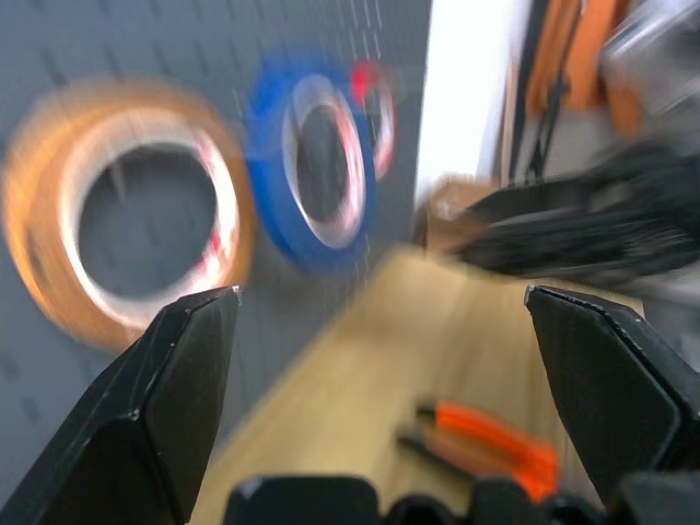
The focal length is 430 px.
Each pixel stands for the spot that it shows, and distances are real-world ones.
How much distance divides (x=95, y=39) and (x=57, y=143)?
0.05 meters

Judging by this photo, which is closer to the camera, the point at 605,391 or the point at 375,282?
the point at 605,391

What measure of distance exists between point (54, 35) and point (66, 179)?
51 millimetres

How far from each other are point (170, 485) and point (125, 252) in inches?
5.71

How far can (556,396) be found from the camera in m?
0.09

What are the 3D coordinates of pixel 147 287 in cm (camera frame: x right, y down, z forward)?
(-9.4, 1.0, 19.9)

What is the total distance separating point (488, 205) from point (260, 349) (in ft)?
0.62

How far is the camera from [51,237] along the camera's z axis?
5.64 inches

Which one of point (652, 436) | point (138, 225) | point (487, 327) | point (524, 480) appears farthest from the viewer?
point (487, 327)

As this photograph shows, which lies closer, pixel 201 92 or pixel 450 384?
pixel 201 92

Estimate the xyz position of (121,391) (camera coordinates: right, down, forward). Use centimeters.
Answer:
(-3.3, 1.8, 6.2)

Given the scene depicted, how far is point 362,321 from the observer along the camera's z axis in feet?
1.41

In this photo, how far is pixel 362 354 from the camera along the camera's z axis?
1.271 ft

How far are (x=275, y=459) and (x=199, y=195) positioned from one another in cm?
18.8

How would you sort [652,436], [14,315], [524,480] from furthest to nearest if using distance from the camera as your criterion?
[524,480] > [14,315] > [652,436]

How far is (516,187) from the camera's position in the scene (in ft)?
0.74

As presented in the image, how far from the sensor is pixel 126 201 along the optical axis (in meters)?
0.18

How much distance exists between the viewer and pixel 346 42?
346 millimetres

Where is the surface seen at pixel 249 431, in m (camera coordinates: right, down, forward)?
(-0.073, 0.122, 0.314)

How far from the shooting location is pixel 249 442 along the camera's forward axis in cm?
30.6

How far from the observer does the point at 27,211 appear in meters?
0.14

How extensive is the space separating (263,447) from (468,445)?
0.15 m

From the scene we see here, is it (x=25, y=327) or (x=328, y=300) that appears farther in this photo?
(x=328, y=300)
